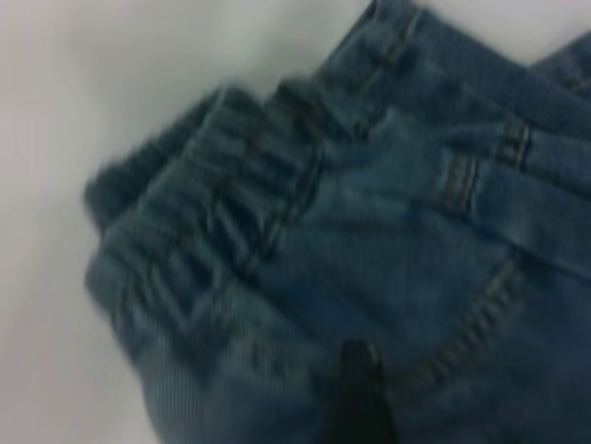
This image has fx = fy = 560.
[INFO] lens-to-spot at column 45, row 51 distance: 26.7 cm
[INFO] direct distance the spot at column 45, row 51–the spot at column 108, row 17: 3.4 cm
[INFO] depth at the spot at column 94, row 314: 25.1 cm
[INFO] the spot at column 108, row 17 distance to camera: 26.5 cm
[INFO] the spot at column 75, row 50 to the spot at column 75, row 252 dist: 9.5 cm
[INFO] the spot at column 75, row 50 distance from viewpoint: 26.5 cm
[INFO] estimated depth of the spot at column 240, row 80: 25.4 cm
[INFO] depth to the spot at column 75, row 252: 25.5 cm
